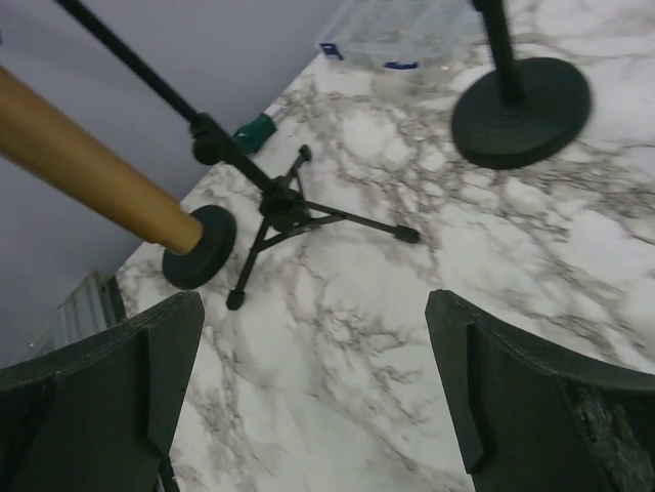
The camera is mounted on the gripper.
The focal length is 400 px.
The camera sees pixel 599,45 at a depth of 33 cm.
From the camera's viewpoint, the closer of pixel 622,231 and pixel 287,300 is pixel 622,231.
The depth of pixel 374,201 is 38 cm.
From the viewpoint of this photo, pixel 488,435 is 9 cm away.
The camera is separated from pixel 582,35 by 35 cm.
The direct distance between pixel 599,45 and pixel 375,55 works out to 22 cm.
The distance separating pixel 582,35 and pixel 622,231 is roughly 20 cm.
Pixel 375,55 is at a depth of 45 cm.
